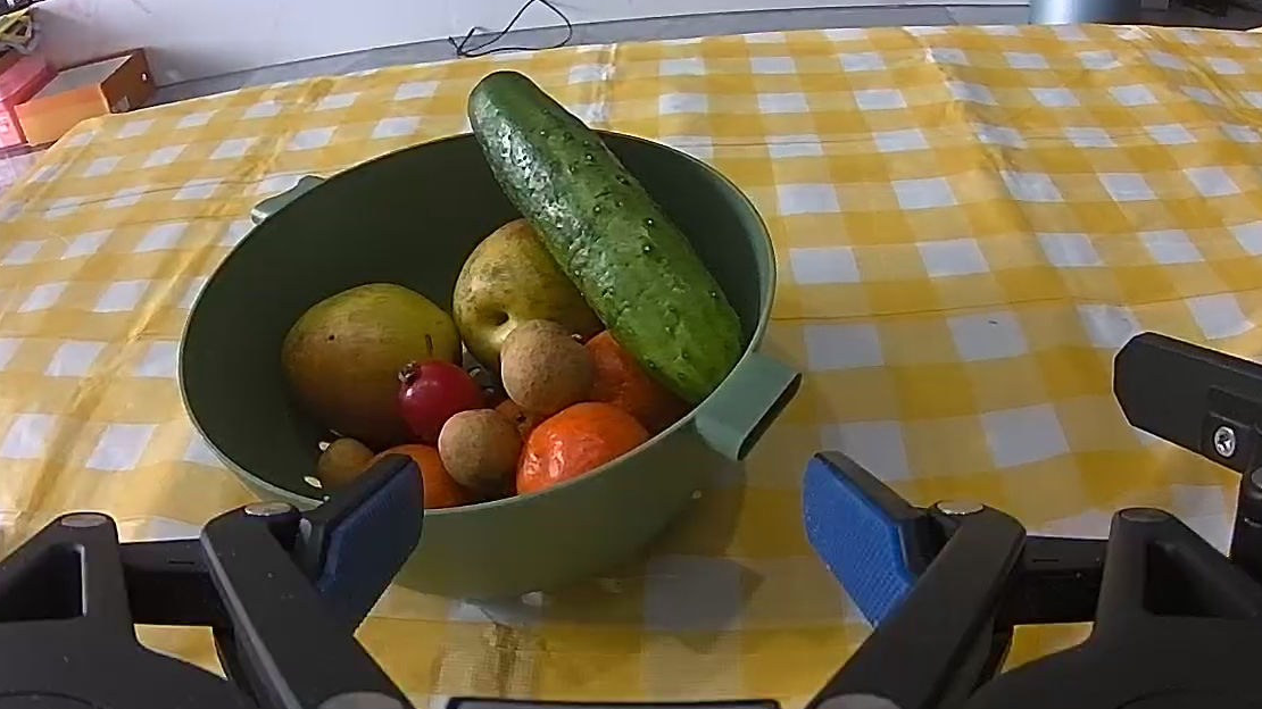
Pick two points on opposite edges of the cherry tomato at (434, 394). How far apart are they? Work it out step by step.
Real span ≈ 2.6 cm
Opposite edges: (403, 417), (466, 373)
Apparent span = √((466 − 403)² + (417 − 373)²) = 77 px
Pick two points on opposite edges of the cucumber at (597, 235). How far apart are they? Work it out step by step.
Real span ≈ 3.8 cm
Opposite edges: (560, 265), (650, 195)
Apparent span = √((650 − 560)² + (265 − 195)²) = 114 px
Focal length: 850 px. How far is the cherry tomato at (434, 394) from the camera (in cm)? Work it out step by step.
Depth = focal length × real span / apparent span = 850 × 2.6 / 77 = 28.7 cm
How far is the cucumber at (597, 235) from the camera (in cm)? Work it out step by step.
Depth = focal length × real span / apparent span = 850 × 3.8 / 114 = 28.3 cm
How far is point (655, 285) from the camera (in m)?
0.265
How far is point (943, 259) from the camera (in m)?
0.384
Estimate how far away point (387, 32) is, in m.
1.805
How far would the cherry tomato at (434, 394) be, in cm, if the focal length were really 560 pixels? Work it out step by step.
Depth = focal length × real span / apparent span = 560 × 2.6 / 77 = 18.9 cm
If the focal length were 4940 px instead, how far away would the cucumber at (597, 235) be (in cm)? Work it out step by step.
Depth = focal length × real span / apparent span = 4940 × 3.8 / 114 = 164.7 cm
